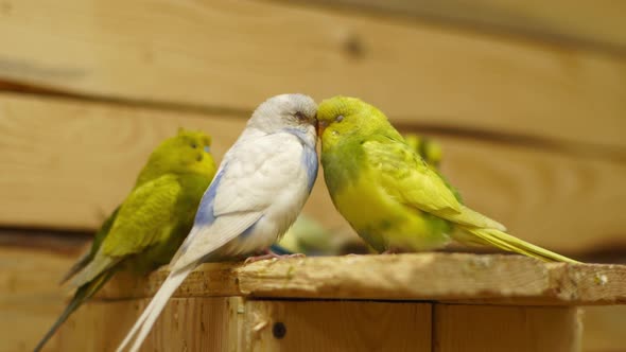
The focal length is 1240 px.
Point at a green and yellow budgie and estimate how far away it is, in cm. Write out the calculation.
Position in the image: (398, 188)
Edge pixels: (317, 118), (574, 262)
Apparent size = √((574 - 317)² + (262 - 118)²) = 295 px
Physical size ≈ 16.5 cm
Depth = focal length · physical size / apparent size = 1240 · 16.5 / 295 = 69.4 cm
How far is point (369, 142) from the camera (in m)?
0.72
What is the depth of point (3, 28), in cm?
92.7
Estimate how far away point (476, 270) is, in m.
0.60
